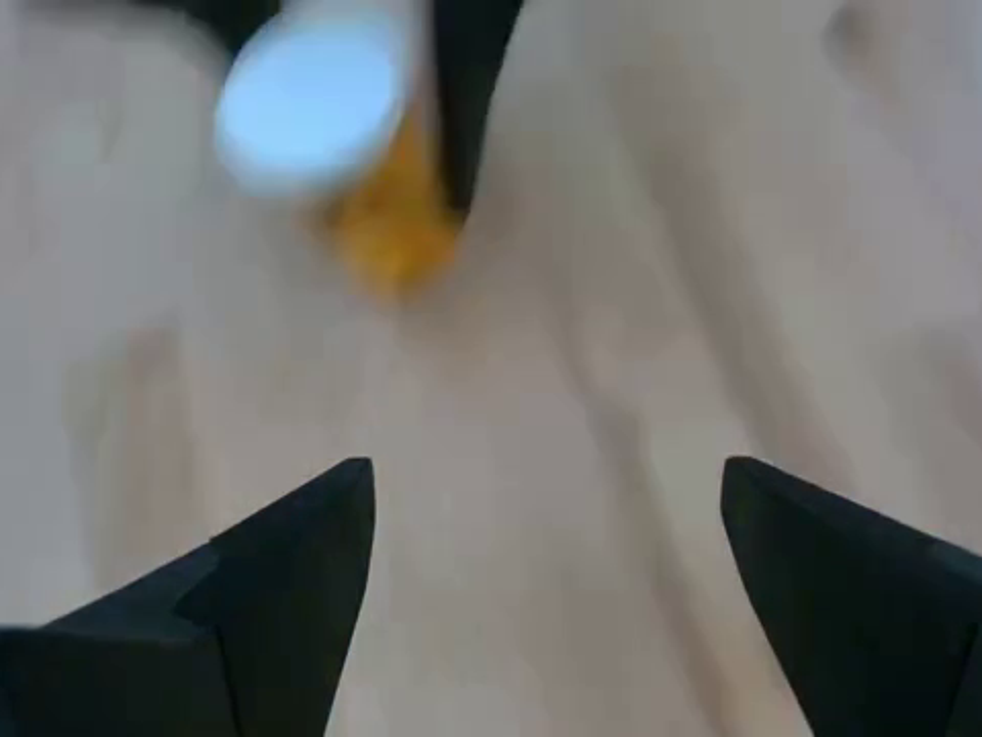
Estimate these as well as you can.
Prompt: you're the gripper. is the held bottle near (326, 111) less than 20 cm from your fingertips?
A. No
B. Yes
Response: B. Yes

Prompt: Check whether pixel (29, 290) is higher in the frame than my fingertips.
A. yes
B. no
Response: A. yes

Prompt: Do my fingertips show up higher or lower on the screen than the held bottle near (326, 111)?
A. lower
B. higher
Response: A. lower

